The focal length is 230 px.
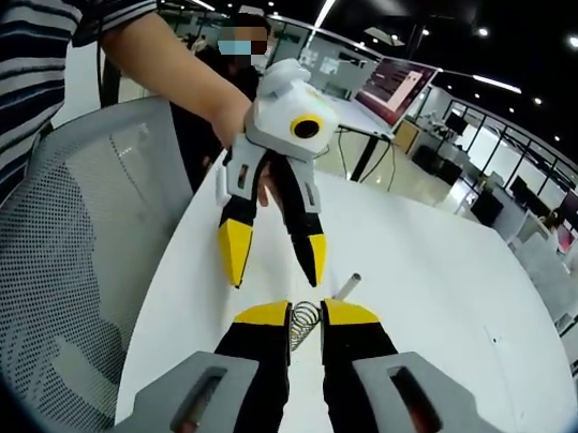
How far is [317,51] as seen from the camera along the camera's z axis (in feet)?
14.032

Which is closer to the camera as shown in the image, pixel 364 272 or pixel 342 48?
pixel 364 272

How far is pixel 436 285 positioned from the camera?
1.187 feet

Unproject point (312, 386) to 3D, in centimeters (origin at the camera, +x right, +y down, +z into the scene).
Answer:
(2.2, 17.6, 18.5)

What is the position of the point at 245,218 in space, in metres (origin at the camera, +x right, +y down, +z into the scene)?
(-0.034, 0.001, 0.175)

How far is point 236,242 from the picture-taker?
0.163 meters

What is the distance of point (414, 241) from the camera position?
460 mm

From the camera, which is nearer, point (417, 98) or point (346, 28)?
point (417, 98)

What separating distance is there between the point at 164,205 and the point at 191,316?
17.3cm

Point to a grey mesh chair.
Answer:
(43, 271)

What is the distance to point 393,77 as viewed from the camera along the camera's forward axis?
58.2cm

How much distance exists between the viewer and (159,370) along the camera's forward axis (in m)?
0.151

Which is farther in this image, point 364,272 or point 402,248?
point 402,248

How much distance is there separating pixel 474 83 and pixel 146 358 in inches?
254.52

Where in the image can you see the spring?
(304, 327)

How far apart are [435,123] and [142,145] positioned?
5739mm

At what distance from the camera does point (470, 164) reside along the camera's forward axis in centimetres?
389.7

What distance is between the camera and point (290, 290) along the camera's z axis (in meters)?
0.279

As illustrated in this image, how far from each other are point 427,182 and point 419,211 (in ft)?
12.874
